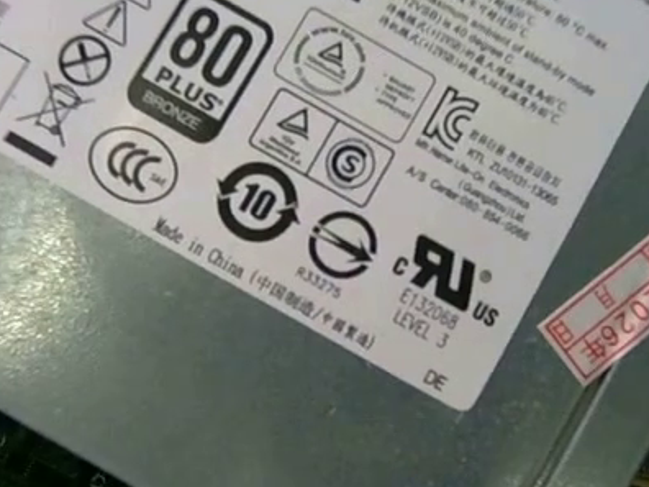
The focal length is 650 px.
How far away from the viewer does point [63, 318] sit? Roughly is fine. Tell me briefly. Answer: Point [63, 318] is at a depth of 6 cm.
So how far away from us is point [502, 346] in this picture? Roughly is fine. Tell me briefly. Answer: The camera depth at point [502, 346] is 6 cm.
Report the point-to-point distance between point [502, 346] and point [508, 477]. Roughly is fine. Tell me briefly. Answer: Point [502, 346] and point [508, 477] are 1 cm apart.
